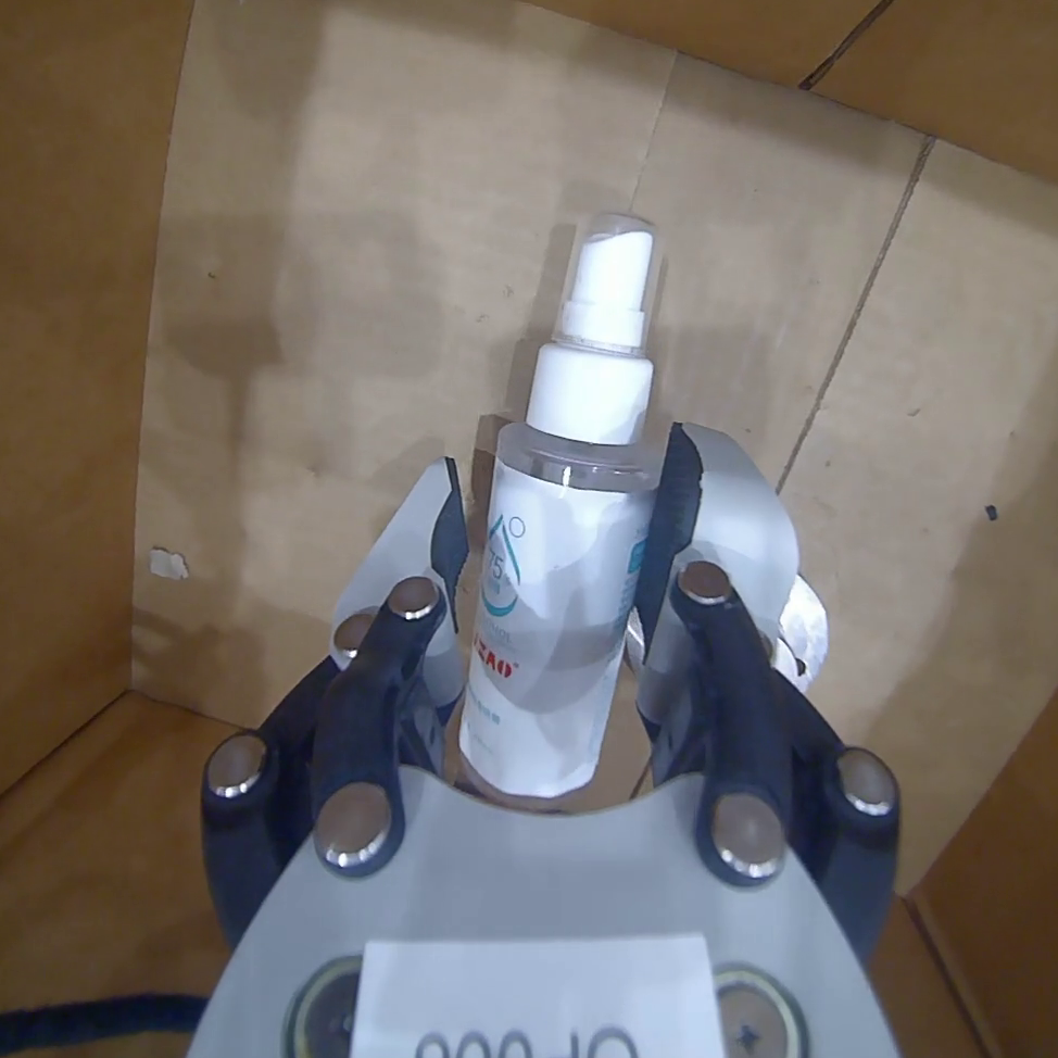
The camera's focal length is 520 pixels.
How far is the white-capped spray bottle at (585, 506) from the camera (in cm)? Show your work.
Actual span ≈ 3.4 cm
Edge pixels: (492, 494), (650, 515)
Span in the image = √((650 - 492)² + (515 - 494)²) = 159 px
Distance from the camera = focal length · actual span / span in the image = 520 · 3.4 / 159 = 11.1 cm
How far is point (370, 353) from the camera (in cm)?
13.4
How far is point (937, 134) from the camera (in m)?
0.111
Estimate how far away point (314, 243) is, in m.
0.127
